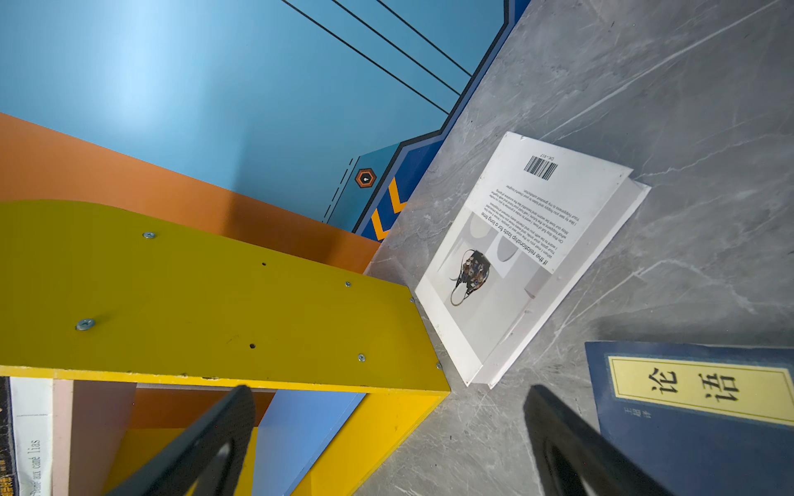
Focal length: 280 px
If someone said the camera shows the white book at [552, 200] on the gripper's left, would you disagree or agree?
disagree

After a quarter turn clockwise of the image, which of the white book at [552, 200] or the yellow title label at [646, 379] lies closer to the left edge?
the yellow title label

